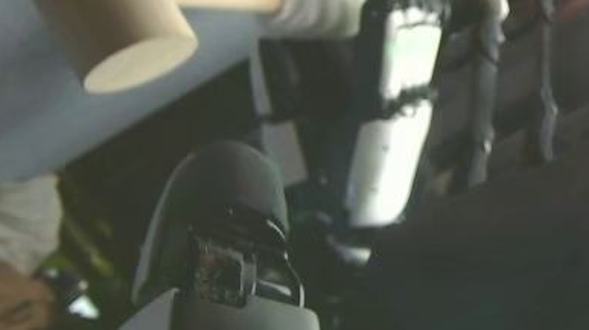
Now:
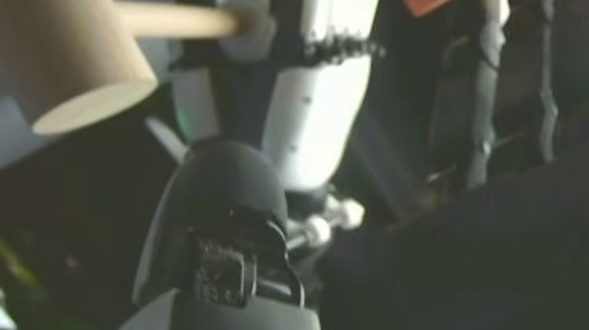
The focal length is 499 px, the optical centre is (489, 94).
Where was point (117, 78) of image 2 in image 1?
[159, 33]
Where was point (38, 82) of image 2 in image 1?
[84, 40]
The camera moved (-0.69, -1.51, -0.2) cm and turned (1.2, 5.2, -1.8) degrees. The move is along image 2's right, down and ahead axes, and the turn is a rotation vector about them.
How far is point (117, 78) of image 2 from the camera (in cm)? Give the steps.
In image 1: (159, 33)
Lens distortion: small
Corrected for the turn = (159, 33) rotated by (-1.2, -5.2, 1.8) degrees = (93, 28)
Parallax in y = 28 − 78 = -50 px
Pixels from centre = 28 − 94 = -66 px
Depth = (focal length × move down − pixels from centre × move ahead) ÷ parallax = (499 × (-1.51) − (-66) × (-0.2)) ÷ (-50) = (-753.49 − 13.2) ÷ (-50) = -766.69 ÷ (-50) = 15.3 cm
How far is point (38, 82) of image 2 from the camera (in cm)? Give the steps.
In image 1: (84, 40)
Lens distortion: small
Corrected for the turn = (84, 40) rotated by (-1.2, -5.2, 1.8) degrees = (6, 32)
Parallax in y = 32 − 82 = -50 px
Pixels from centre = 32 − 94 = -62 px
Depth = (focal length × move down − pixels from centre × move ahead) ÷ parallax = (499 × (-1.51) − (-62) × (-0.2)) ÷ (-50) = (-753.49 − 12.4) ÷ (-50) = -765.89 ÷ (-50) = 15.3 cm
